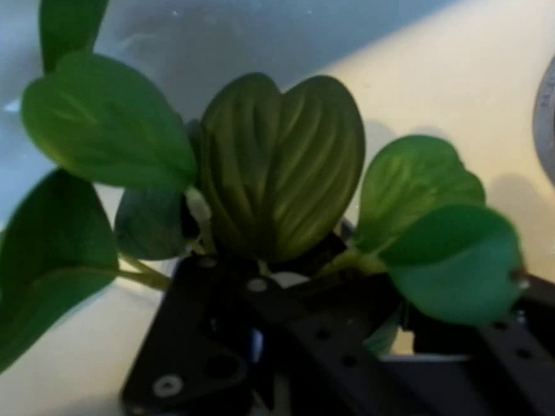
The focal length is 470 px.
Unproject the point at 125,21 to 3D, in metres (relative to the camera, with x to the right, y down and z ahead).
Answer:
(-0.066, -0.081, 0.206)

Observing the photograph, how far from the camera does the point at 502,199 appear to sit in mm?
237

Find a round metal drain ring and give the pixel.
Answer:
(548, 127)

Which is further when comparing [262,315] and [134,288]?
[134,288]

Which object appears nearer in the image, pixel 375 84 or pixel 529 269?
pixel 375 84

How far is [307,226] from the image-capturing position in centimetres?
14.3

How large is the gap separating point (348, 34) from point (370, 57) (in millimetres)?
15

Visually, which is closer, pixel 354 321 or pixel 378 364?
pixel 378 364

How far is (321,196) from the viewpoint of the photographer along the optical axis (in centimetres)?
14.4

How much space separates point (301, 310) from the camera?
0.11 metres

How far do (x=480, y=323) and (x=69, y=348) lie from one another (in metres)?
0.23

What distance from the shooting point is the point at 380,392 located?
2.99 inches

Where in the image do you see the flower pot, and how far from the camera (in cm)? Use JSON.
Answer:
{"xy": [279, 165], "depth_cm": 14.2}

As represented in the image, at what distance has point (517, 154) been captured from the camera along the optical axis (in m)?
0.23

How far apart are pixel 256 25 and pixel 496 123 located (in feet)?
0.41

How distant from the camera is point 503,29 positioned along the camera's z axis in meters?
0.21

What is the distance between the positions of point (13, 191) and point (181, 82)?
100mm

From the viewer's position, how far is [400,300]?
0.377 feet

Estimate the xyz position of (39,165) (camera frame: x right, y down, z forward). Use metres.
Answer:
(-0.115, -0.020, 0.230)
